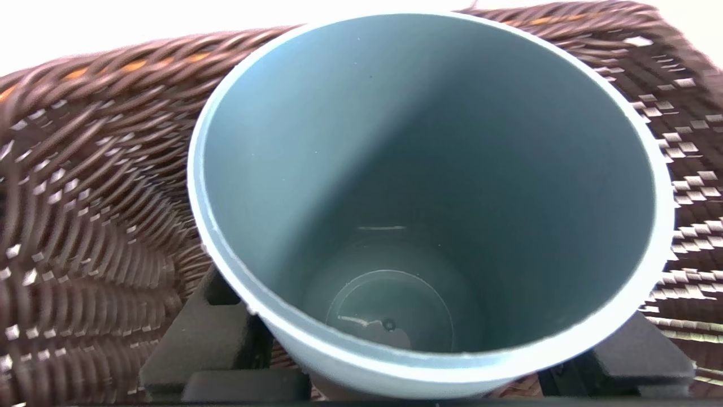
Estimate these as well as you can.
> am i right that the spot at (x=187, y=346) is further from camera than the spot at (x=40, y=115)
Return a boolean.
False
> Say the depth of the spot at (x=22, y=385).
9.5 cm
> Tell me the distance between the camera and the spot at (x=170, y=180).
16.0 cm
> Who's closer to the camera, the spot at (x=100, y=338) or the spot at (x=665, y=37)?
The spot at (x=100, y=338)
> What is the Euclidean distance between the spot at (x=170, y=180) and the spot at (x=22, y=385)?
8.7 cm
